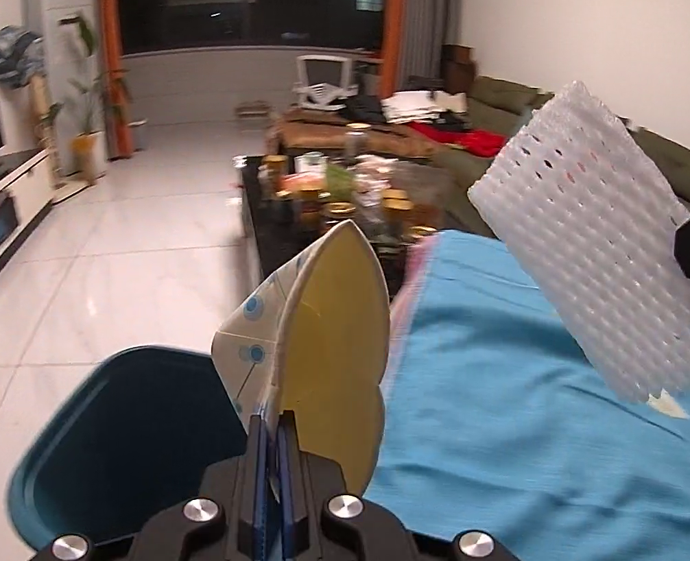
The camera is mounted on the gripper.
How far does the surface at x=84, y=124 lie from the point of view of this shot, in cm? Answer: The surface at x=84, y=124 sits about 261.2 cm away.
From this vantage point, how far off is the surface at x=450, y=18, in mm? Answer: The camera is 3316 mm from the surface at x=450, y=18.
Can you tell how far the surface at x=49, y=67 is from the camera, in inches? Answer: Somewhere near 86.1 in.
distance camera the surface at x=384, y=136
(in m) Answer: It's 2.423 m away.
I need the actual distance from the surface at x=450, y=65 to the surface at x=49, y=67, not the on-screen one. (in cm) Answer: It's about 318.2 cm.
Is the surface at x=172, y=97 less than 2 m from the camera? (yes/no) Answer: No.
